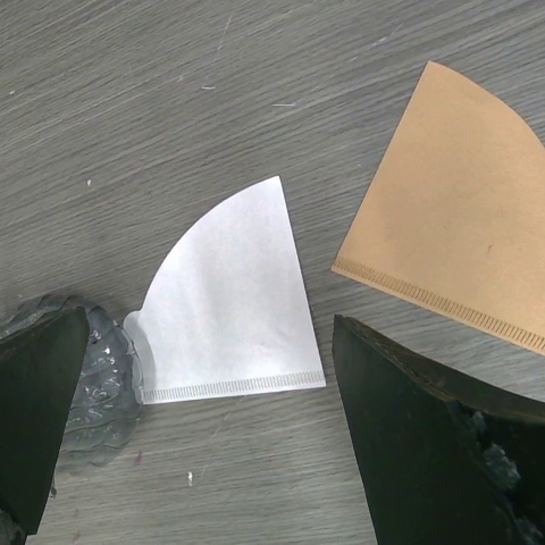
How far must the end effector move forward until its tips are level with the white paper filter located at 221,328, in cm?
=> About 6 centimetres.
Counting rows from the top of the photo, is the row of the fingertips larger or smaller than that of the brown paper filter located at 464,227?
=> Larger.
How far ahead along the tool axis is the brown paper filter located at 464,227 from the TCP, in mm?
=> About 78 millimetres.
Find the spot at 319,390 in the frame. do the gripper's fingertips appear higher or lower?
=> Higher.
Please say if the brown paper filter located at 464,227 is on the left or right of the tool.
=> Right.
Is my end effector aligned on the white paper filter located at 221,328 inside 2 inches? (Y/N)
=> N.
